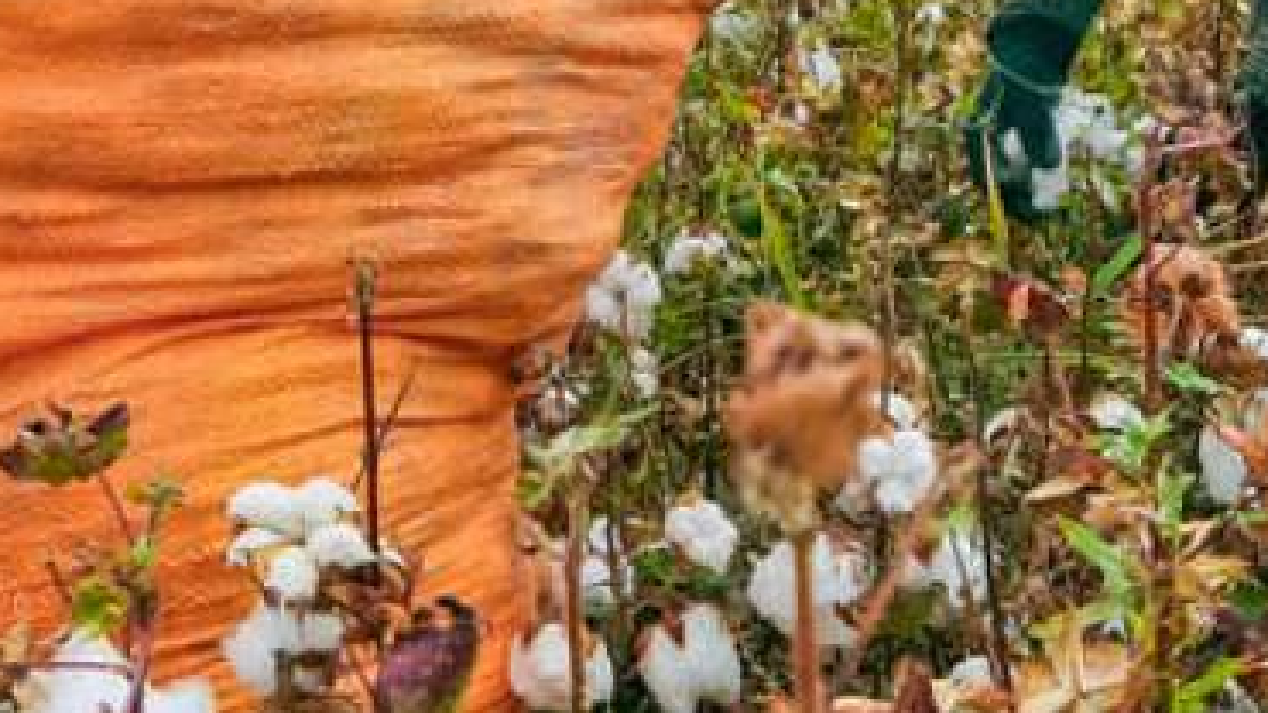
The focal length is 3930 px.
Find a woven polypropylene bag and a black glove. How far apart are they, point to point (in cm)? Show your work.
Woven polypropylene bag: at (104, 97), depth ≈ 226.8 cm
Black glove: at (1019, 114), depth ≈ 308.3 cm
Gap in the image plane ≈ 56.0 cm
Depth gap = 308.3 - 226.8 = 81.5 cm
Straight-line distance = sqrt(gap in the image plane^2 + depth gap^2) = sqrt(56.0^2 + 81.5^2) = 98.9 cm
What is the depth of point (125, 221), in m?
2.29
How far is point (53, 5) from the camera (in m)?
2.26
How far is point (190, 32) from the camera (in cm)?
227.5
